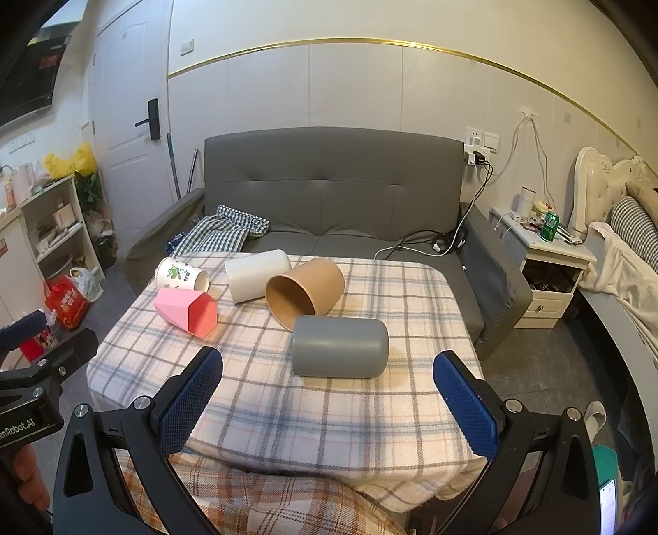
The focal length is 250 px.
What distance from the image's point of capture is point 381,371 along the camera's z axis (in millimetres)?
258

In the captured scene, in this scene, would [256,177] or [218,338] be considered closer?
[218,338]

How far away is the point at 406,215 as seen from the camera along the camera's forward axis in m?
0.973

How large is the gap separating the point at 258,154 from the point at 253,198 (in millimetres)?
197

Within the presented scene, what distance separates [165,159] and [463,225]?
1.560 metres

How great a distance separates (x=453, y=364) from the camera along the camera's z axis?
9.1cm

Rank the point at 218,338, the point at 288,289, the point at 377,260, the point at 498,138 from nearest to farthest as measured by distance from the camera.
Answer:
the point at 218,338
the point at 288,289
the point at 377,260
the point at 498,138

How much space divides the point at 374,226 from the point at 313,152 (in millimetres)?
389

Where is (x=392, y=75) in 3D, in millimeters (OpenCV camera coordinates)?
(259, -828, 778)

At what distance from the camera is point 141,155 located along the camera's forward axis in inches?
43.68

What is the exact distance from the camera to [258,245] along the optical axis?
3.167 feet

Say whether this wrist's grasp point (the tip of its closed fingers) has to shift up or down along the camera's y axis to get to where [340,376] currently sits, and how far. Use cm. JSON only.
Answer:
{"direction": "down", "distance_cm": 7.4}

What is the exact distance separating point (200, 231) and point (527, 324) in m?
1.554

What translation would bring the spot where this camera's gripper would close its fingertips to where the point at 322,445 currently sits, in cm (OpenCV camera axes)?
(-0.8, 13.3, 8.5)

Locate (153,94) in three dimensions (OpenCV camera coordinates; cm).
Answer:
(-99.7, -103.1, 88.3)

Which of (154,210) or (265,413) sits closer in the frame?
(265,413)

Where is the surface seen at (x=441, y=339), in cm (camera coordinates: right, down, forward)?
(16.1, 9.0, 33.3)

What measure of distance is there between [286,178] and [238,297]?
0.758 m

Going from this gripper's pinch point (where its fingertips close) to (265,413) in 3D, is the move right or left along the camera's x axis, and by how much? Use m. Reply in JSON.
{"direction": "left", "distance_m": 0.071}

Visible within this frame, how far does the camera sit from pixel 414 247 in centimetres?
95.6

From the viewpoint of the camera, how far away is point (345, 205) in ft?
3.268

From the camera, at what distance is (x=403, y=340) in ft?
1.100

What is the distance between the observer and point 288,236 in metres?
1.029

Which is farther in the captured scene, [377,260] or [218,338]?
[377,260]

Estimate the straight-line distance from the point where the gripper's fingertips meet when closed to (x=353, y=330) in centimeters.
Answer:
13.7

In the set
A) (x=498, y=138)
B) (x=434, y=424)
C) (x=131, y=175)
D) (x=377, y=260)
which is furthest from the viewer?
(x=131, y=175)

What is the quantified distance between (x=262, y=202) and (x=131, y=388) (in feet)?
3.055
